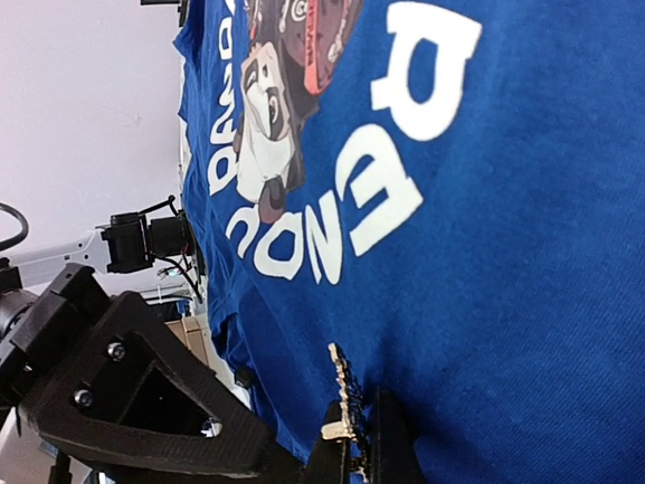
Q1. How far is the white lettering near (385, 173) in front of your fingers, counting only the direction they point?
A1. The white lettering near (385, 173): 1.3 in.

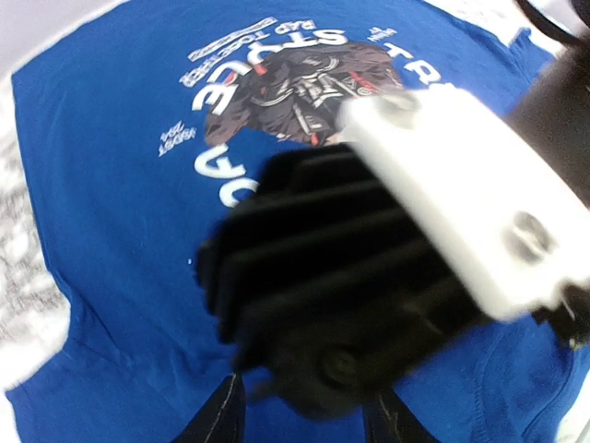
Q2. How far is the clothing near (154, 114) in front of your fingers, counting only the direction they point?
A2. The clothing near (154, 114): 6.4 in.

